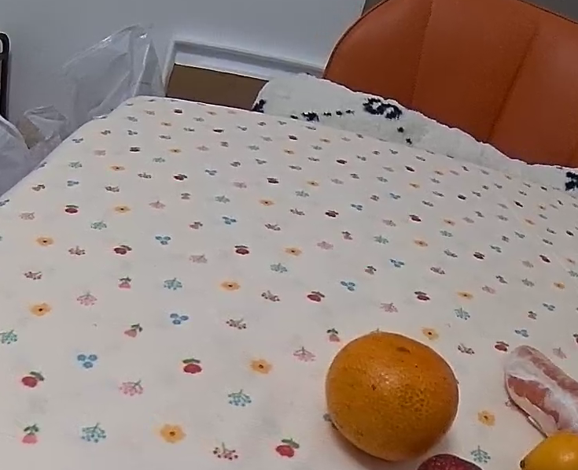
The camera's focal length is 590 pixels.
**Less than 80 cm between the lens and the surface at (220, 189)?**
yes

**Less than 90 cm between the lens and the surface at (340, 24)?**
no

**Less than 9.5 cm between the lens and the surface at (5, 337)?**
no

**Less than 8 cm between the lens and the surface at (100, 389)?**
no

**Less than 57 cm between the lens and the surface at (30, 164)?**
no

